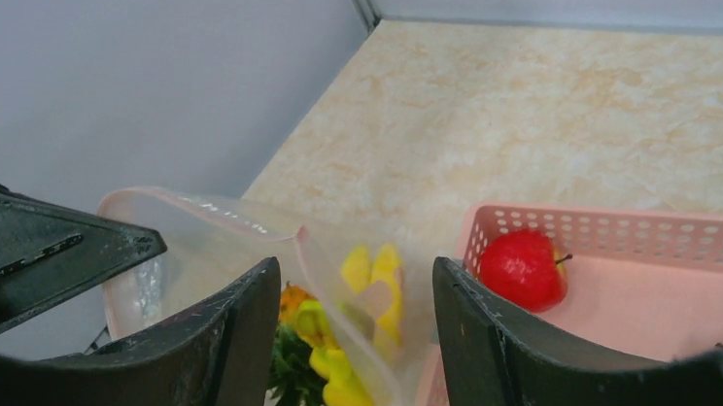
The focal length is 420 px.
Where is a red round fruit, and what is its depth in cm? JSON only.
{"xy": [521, 269], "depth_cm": 36.5}
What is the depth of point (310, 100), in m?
0.820
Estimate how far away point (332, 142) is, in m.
0.674
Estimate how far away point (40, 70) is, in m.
0.502
